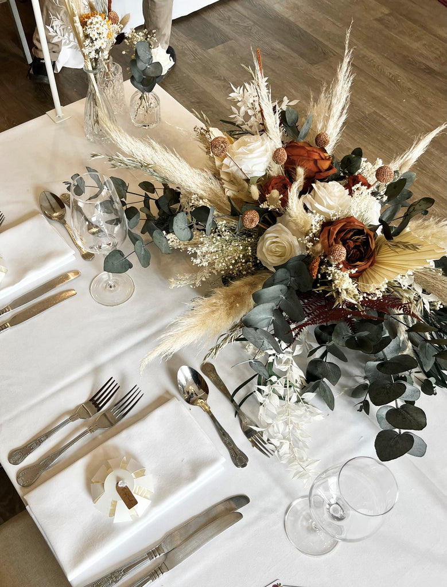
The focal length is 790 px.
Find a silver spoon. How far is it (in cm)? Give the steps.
Pixel: (199, 398)
Edge pixels: (180, 367), (244, 466)
Span in the image = √((244 - 180)² + (466 - 367)²) = 118 px
Actual span ≈ 15.3 cm
Distance from the camera = focal length · actual span / span in the image = 790 · 15.3 / 118 = 102.4 cm
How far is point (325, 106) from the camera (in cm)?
109.9
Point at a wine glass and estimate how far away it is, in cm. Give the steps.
Pixel: (100, 233)
Edge pixels: (89, 173), (116, 305)
Span in the image = √((116 - 89)² + (305 - 173)²) = 135 px
Actual span ≈ 17.5 cm
Distance from the camera = focal length · actual span / span in the image = 790 · 17.5 / 135 = 102.4 cm
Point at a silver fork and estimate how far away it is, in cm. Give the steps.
Pixel: (97, 425)
Edge pixels: (18, 482), (142, 392)
Span in the image = √((142 - 18)² + (482 - 392)²) = 153 px
Actual span ≈ 19.4 cm
Distance from the camera = focal length · actual span / span in the image = 790 · 19.4 / 153 = 100.2 cm
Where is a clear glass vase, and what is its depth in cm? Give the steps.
Pixel: (94, 107)
Edge pixels: (97, 142), (98, 65)
Span in the image = √((98 - 97)² + (142 - 65)²) = 77 px
Actual span ≈ 12.8 cm
Distance from the camera = focal length · actual span / span in the image = 790 · 12.8 / 77 = 131.3 cm
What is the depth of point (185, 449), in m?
0.978
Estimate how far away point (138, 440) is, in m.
0.983
